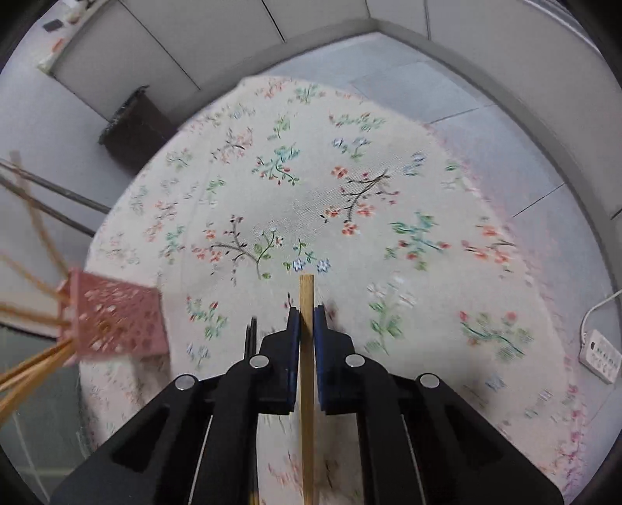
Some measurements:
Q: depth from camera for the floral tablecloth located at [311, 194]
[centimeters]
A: roughly 17.7 centimeters
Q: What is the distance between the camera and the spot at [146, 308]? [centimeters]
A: roughly 18.7 centimeters
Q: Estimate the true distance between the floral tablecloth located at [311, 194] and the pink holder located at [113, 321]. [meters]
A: roughly 0.194 meters
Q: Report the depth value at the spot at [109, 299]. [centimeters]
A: roughly 14.8 centimeters
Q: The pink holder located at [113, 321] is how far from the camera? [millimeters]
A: roughly 144 millimeters
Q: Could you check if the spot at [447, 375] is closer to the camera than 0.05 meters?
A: no
